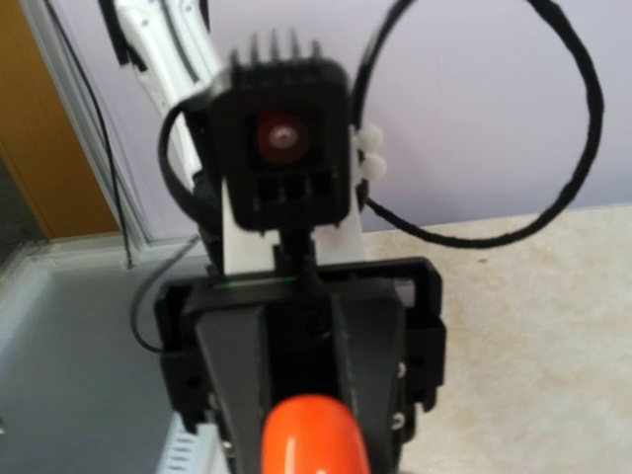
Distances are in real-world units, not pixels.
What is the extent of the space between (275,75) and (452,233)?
1.987 ft

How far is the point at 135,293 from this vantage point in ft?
2.35

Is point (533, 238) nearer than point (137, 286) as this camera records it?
Yes

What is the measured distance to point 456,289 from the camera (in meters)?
0.60

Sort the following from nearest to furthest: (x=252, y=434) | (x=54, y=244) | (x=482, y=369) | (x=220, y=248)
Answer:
(x=252, y=434) → (x=220, y=248) → (x=482, y=369) → (x=54, y=244)

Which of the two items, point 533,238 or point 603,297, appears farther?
point 533,238

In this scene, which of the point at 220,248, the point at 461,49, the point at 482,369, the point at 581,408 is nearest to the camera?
the point at 220,248

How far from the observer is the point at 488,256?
634mm

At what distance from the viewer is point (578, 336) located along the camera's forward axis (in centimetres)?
50.3

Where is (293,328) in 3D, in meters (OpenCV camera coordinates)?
(-0.005, 0.029, 0.159)

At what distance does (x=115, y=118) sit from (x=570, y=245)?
0.66m

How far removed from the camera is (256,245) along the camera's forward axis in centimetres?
21.7

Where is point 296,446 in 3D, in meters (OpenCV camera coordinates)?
(-0.003, 0.043, 0.098)

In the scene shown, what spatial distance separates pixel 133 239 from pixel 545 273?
0.62 meters

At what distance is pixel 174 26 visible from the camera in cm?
33.6

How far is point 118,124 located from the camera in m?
0.71

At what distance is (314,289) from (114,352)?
54.3cm

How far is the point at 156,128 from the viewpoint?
0.71 meters

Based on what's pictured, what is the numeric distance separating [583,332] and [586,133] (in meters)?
0.31

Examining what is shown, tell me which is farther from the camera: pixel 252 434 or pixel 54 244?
pixel 54 244

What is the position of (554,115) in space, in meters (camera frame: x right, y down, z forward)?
(0.336, -0.169, 0.645)

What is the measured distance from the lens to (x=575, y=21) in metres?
0.56
